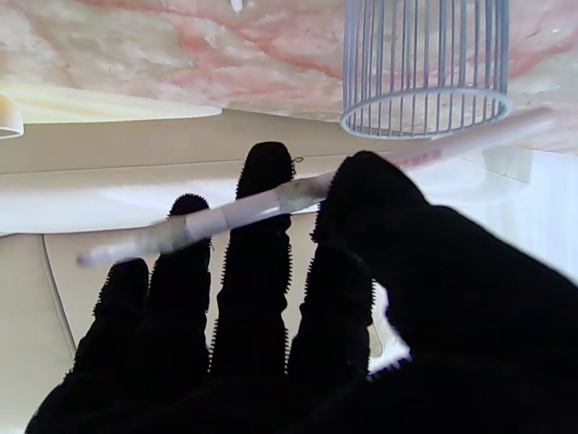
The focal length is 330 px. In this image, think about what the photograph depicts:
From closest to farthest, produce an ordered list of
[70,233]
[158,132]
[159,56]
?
1. [159,56]
2. [70,233]
3. [158,132]

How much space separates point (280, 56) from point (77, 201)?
0.920 feet

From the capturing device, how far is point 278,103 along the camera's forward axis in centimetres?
44.5

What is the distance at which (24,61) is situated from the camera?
304 mm

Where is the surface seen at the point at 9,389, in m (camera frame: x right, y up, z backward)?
(-0.303, -0.189, -0.315)

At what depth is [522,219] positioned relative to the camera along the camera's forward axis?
2.398 feet

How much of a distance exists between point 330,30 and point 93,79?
10.60 inches

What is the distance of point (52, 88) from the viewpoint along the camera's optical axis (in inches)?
14.20

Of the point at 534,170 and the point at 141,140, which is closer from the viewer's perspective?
the point at 141,140

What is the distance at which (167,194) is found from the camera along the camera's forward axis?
407 mm

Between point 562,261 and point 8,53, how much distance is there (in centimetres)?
101.3

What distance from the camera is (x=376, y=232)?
69 millimetres

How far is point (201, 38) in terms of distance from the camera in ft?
0.931

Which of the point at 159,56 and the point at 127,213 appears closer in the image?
the point at 159,56

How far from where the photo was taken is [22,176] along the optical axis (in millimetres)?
333

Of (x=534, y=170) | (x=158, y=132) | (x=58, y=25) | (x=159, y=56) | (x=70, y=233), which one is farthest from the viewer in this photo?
(x=534, y=170)

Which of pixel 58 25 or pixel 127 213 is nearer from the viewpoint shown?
pixel 58 25

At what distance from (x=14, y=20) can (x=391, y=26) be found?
29.1 cm

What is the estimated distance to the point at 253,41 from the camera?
0.293 metres

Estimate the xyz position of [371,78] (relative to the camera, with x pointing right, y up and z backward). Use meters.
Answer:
(0.044, 0.076, -0.189)

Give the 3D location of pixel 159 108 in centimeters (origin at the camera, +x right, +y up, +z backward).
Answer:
(-17.2, 14.3, -41.4)

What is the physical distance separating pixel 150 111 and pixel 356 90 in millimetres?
313
